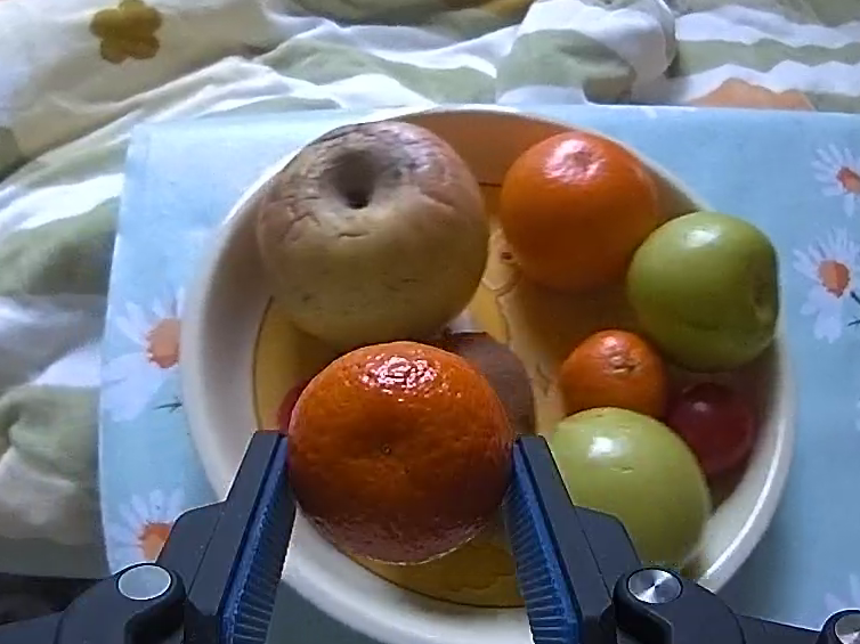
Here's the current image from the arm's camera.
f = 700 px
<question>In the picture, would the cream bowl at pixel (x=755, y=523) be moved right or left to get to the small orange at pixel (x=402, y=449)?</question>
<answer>left</answer>
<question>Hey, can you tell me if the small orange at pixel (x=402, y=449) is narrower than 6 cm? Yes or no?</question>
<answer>yes</answer>
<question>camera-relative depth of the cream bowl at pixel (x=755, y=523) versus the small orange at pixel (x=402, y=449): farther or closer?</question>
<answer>farther</answer>
